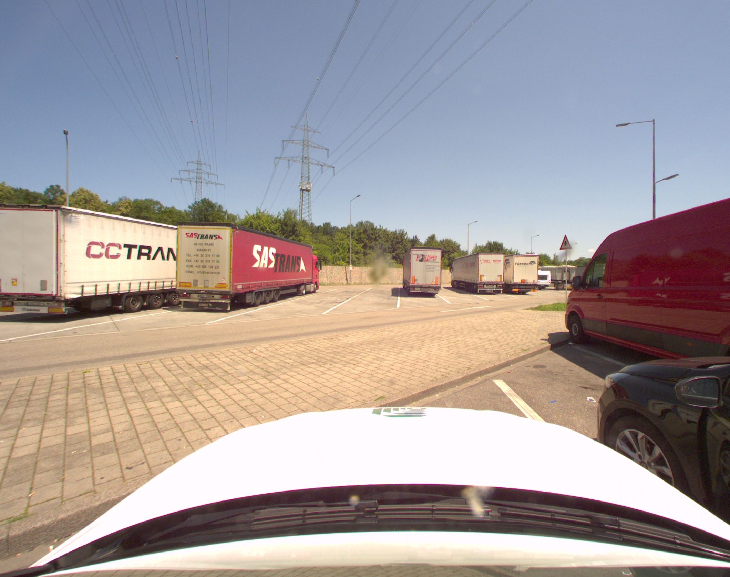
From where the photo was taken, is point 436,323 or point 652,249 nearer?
point 652,249

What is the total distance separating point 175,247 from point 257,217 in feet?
103

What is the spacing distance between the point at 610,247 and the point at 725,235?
2616 millimetres

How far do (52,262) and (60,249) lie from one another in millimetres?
533

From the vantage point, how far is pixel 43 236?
1240 centimetres

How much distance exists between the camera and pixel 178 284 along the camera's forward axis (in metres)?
18.1

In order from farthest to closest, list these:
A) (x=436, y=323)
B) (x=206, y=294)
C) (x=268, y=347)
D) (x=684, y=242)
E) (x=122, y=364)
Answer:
(x=206, y=294) → (x=436, y=323) → (x=268, y=347) → (x=122, y=364) → (x=684, y=242)

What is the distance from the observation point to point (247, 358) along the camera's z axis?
20.4ft

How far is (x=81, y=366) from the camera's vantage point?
21.1 feet

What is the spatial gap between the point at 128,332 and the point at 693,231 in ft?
45.6

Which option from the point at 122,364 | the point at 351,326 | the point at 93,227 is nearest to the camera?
the point at 122,364

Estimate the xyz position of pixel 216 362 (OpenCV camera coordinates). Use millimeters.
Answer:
(-2490, 1229, 5968)

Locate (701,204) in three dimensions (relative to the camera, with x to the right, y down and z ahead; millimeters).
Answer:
(4577, -1116, 4105)

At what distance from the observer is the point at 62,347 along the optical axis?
850 cm

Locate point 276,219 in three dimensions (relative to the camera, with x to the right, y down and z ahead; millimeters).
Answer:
(-11604, -9161, 45750)

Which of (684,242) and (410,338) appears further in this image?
(410,338)

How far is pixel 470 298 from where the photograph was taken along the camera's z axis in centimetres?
2656

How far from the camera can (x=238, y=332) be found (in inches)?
405

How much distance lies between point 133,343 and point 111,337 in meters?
1.95

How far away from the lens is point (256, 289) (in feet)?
59.9

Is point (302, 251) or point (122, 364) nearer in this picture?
point (122, 364)

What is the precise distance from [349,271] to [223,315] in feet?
114

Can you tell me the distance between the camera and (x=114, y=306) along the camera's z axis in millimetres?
15066
